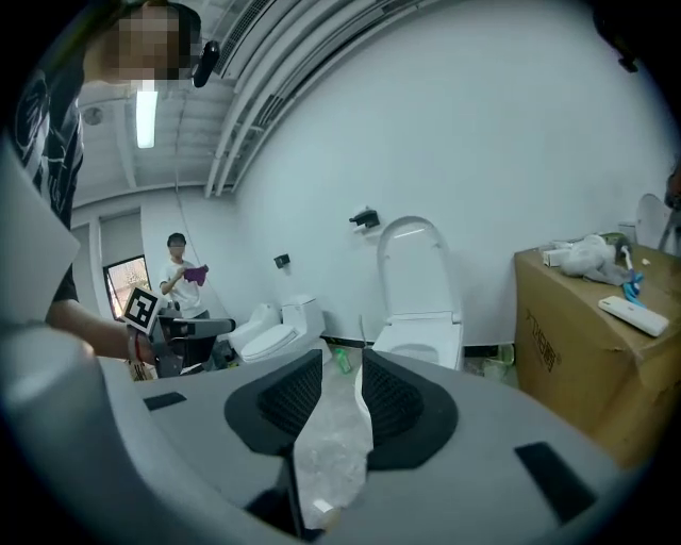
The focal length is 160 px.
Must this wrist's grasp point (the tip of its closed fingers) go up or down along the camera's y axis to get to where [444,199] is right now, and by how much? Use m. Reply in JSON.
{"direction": "up", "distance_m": 0.445}

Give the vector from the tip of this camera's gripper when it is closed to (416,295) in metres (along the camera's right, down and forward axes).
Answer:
(0.374, 0.068, 0.646)

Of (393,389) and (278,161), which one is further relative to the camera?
(278,161)

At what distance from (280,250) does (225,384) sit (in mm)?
1888

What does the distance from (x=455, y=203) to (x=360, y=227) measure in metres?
0.582

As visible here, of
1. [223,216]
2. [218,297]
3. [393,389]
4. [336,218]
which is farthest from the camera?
[223,216]

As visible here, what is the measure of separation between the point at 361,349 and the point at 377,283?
0.664 meters

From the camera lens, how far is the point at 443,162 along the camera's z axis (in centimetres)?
69.8

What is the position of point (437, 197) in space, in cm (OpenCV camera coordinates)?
(53.1, -40.9, 77.6)

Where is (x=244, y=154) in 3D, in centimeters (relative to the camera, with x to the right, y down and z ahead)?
(-142.2, -168.3, 182.2)

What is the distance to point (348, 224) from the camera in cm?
117.0

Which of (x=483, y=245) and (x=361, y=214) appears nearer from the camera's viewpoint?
(x=483, y=245)

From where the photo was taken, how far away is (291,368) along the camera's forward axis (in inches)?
3.06

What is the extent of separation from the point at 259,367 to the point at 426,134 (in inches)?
45.87

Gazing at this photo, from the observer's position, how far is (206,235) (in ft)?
6.378

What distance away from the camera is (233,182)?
2172mm

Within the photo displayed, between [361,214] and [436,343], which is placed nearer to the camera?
[436,343]

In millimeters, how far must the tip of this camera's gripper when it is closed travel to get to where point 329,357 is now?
1470

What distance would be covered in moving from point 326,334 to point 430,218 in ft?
4.786

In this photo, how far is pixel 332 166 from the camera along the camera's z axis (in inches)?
44.06

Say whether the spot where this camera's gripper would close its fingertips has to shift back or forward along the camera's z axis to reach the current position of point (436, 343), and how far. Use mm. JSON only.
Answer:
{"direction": "forward", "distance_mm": 450}

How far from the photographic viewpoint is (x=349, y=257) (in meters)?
1.242

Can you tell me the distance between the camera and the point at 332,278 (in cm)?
140.4

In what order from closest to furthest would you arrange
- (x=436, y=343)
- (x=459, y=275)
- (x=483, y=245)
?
(x=436, y=343) → (x=483, y=245) → (x=459, y=275)

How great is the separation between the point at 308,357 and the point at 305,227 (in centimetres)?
146.3

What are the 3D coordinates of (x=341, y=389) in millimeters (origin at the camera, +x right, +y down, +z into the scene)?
(-10, 835, 990)

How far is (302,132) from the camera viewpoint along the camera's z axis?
118.9cm
